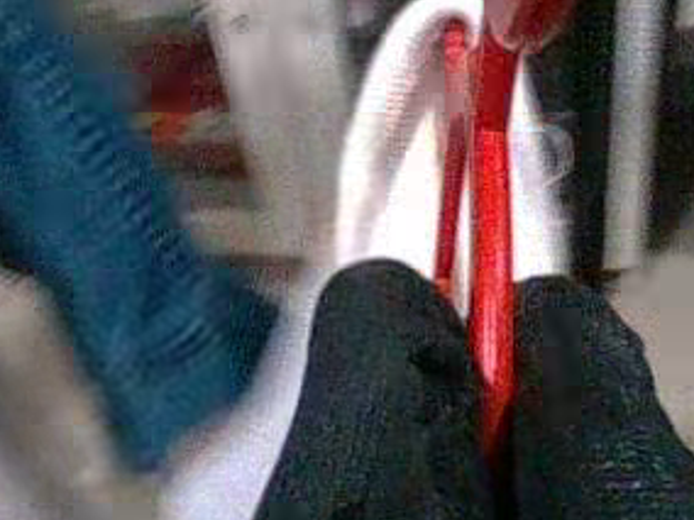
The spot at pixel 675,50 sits 94.6 cm from the camera.
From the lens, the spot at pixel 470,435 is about 7.1 cm away.
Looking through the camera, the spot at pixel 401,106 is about 13.6 cm away.
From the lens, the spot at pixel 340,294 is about 8.6 cm away.
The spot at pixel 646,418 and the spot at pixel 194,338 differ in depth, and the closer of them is the spot at pixel 646,418.
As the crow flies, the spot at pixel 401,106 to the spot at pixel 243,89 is 94.3 cm.
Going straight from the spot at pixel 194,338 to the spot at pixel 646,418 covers 34.3 cm.
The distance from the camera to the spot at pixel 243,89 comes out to 105.8 cm.
